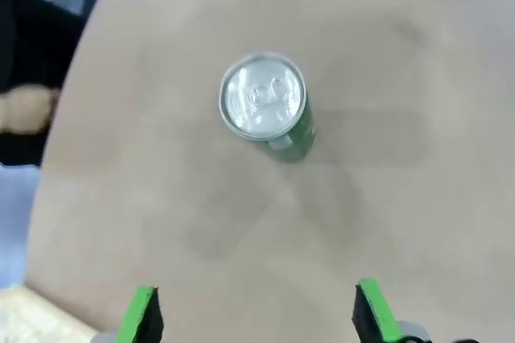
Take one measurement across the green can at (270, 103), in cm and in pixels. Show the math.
True size ≈ 5.3 cm
Opposite edges: (252, 141), (291, 62)
Size in the image = √((291 - 252)² + (141 - 62)²) = 88 px
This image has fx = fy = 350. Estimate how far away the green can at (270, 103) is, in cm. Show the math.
Distance from the camera = focal length × true size / size in the image = 350 × 5.3 / 88 = 21.1 cm
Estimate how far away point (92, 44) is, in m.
0.393
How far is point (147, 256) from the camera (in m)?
0.353
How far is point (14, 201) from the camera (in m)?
1.522
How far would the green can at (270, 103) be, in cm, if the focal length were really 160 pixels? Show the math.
Distance from the camera = focal length × true size / size in the image = 160 × 5.3 / 88 = 9.6 cm
